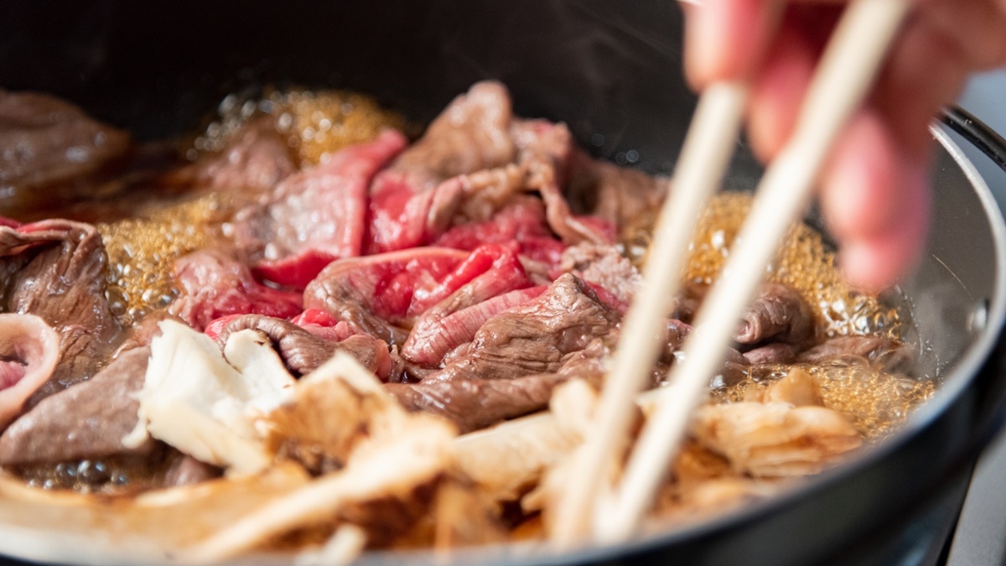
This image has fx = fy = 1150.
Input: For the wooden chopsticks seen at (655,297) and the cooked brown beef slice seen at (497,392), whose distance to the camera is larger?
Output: cooked brown beef slice
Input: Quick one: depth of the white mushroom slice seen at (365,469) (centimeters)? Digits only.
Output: 23.5
